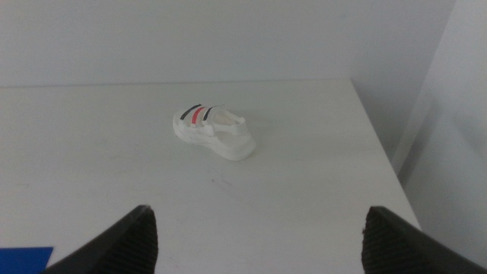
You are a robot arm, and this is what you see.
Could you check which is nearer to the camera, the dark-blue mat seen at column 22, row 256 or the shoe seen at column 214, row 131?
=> dark-blue mat
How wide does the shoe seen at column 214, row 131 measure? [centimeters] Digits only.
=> 6.0
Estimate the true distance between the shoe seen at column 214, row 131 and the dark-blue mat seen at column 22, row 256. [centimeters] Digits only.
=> 25.1
